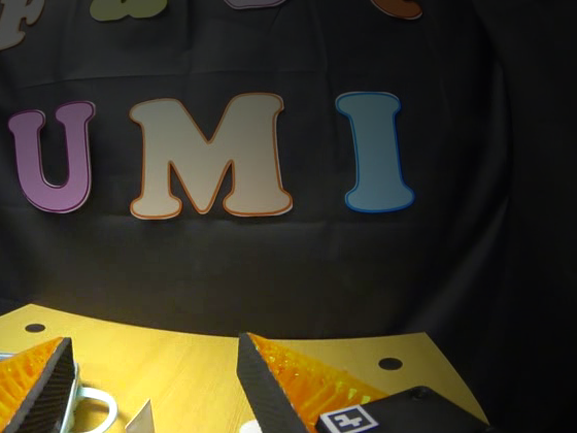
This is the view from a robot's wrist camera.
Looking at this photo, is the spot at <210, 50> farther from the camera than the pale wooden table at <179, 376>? Yes.
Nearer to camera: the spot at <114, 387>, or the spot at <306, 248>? spot at <114, 387>
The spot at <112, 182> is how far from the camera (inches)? 26.3
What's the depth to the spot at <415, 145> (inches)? 29.5
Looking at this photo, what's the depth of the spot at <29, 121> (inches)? 24.0
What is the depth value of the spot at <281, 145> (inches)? 28.7
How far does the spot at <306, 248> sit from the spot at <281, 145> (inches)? 10.3
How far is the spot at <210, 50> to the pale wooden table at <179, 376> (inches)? 33.9
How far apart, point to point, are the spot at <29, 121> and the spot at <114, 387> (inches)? 29.8
